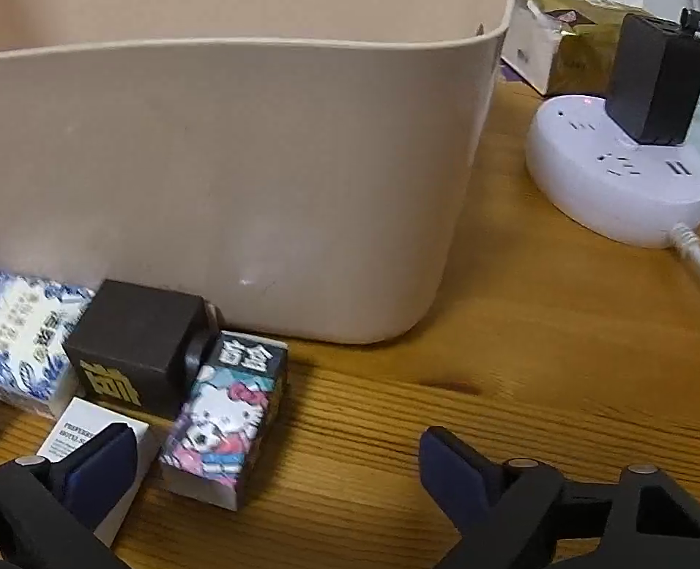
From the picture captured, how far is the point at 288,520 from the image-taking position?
153mm

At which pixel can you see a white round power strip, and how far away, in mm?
[621,168], 249 mm

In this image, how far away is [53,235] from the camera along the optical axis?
16.6 centimetres

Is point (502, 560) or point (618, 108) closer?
point (502, 560)

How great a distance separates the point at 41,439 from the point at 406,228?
0.463 ft

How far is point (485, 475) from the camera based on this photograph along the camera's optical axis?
0.338ft

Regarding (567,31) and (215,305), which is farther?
(567,31)

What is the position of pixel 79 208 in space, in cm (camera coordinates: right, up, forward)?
(-8.2, 2.4, 15.3)

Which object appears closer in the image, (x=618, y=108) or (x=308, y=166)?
(x=308, y=166)

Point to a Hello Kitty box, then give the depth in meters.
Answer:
[229, 417], 0.150 meters

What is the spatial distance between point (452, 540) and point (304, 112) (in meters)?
0.127

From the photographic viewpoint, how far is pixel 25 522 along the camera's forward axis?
0.064 meters

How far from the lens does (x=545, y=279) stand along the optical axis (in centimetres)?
23.1

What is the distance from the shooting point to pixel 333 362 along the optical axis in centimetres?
19.6

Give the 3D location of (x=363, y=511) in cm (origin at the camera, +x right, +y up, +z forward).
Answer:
(0.5, -6.9, 15.7)

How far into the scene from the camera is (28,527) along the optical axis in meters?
0.063

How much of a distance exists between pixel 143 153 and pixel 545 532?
0.126 metres

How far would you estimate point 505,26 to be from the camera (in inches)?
4.83

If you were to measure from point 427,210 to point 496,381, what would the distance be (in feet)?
0.254
